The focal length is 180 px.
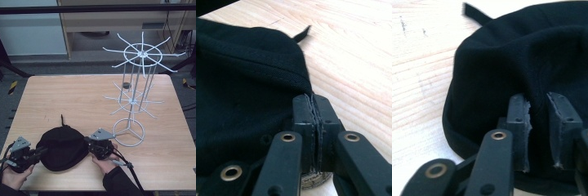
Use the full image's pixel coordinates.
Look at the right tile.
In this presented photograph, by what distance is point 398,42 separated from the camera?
22.0cm

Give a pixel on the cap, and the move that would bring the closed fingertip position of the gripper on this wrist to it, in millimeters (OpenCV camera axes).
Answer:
(550, 53), offset (11, -31, 2)

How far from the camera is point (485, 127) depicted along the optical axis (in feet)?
0.41

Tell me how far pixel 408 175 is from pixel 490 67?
108 mm

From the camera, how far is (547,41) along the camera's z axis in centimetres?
10.0

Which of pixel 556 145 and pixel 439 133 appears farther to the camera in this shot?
pixel 439 133

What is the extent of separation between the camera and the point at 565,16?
5.98 inches

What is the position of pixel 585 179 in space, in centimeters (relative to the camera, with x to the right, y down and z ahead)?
(3.7, 3.1, 6.3)

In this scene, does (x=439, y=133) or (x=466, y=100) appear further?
(x=439, y=133)

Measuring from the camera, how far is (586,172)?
0.06 metres

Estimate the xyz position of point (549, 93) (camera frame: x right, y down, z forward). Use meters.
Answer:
(0.038, -0.003, 0.108)

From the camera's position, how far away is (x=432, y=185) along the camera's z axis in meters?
0.05

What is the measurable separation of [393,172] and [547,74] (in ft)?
0.45

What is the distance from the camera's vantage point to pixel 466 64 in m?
0.11

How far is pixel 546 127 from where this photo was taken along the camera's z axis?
94 millimetres

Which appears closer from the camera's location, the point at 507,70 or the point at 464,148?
the point at 507,70

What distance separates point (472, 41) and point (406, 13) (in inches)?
6.34

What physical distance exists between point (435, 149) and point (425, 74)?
8.2 cm
